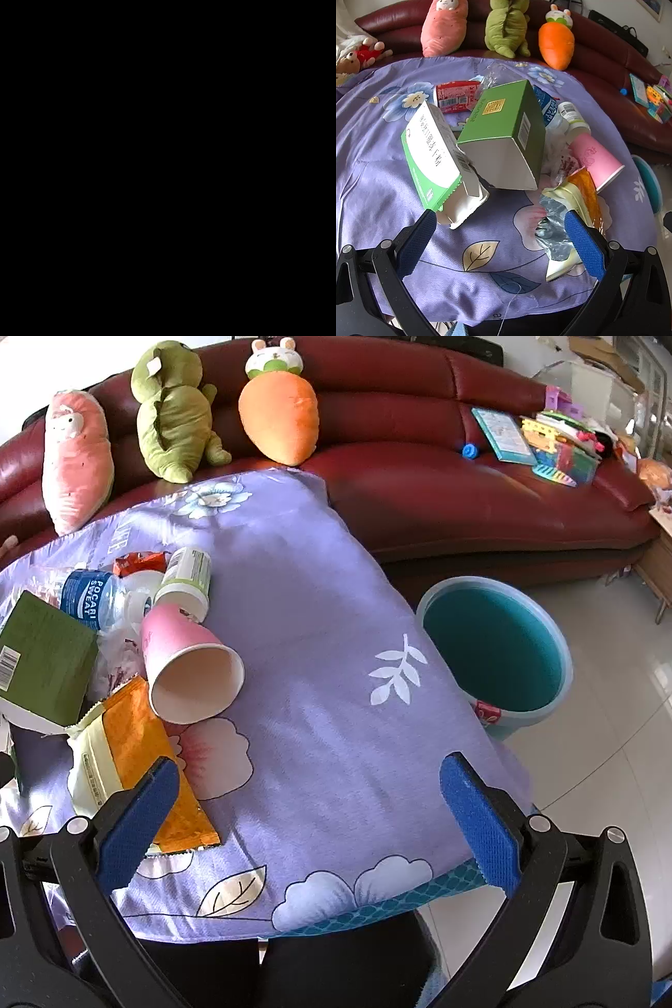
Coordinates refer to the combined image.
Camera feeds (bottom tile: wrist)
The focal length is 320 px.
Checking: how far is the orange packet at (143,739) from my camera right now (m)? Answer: Roughly 0.18 metres.
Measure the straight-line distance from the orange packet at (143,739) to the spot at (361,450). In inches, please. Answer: Roughly 38 inches.
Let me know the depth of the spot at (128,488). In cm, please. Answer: Roughly 73 centimetres.
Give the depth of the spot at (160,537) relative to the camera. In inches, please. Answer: Roughly 16 inches.
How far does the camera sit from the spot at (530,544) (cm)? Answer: Roughly 72 centimetres.
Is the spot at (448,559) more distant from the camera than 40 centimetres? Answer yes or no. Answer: Yes.
